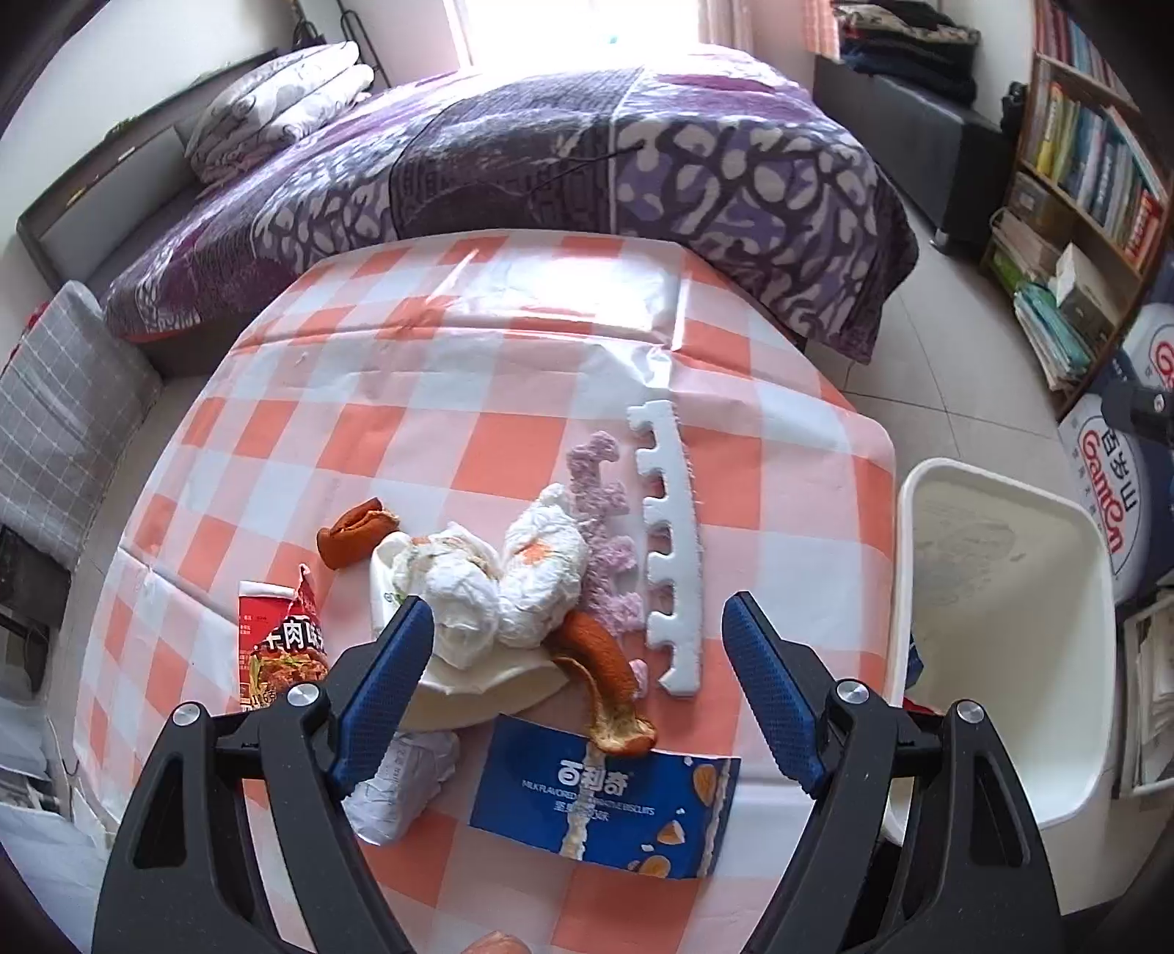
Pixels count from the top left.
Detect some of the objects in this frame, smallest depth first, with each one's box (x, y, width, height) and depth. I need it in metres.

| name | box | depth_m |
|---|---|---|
| blue biscuit wrapper | [470, 716, 270, 162] | 0.139 |
| crumpled white tissue | [342, 731, 117, 114] | 0.146 |
| crumpled white tissue | [387, 522, 114, 147] | 0.147 |
| orange peel | [545, 610, 112, 147] | 0.167 |
| red noodle packet | [238, 564, 91, 146] | 0.171 |
| crumpled white tissue | [497, 484, 91, 164] | 0.181 |
| white foam strip | [627, 400, 75, 296] | 0.196 |
| orange peel | [316, 498, 84, 72] | 0.222 |
| purple patterned bed | [106, 47, 810, 315] | 0.330 |

